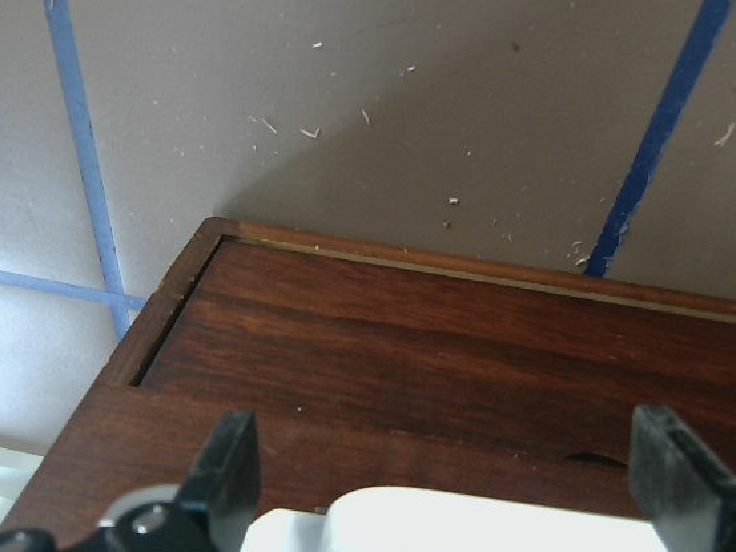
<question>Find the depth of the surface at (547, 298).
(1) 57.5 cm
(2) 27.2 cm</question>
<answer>(2) 27.2 cm</answer>
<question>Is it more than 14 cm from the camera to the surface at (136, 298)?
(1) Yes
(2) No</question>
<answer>(1) Yes</answer>
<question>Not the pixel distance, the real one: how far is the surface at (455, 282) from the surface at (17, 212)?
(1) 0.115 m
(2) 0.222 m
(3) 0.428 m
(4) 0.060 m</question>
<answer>(2) 0.222 m</answer>
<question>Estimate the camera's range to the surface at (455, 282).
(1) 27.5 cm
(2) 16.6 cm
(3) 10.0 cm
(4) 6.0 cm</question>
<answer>(1) 27.5 cm</answer>
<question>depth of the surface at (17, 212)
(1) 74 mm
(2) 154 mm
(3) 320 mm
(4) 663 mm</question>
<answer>(3) 320 mm</answer>
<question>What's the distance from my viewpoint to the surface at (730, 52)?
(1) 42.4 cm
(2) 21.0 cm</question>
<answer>(2) 21.0 cm</answer>
